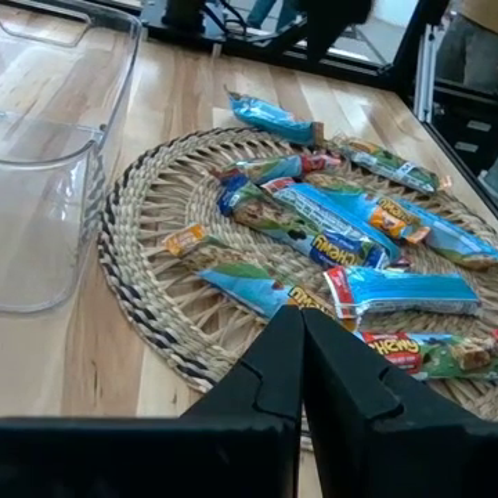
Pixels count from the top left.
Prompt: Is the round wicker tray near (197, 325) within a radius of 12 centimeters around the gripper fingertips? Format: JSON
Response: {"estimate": false}

